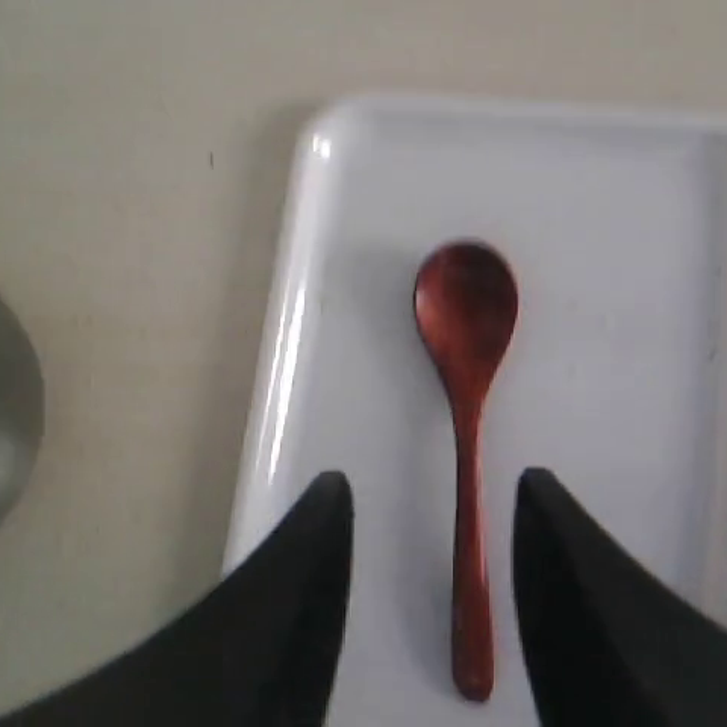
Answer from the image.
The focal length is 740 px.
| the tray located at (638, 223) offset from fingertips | 83 mm right / 9 mm up / 195 mm forward |
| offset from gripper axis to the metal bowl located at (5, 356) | 147 mm left / 26 mm down |
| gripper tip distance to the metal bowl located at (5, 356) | 205 mm |
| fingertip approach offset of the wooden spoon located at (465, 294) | 171 mm |
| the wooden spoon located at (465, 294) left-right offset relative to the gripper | 13 mm right |
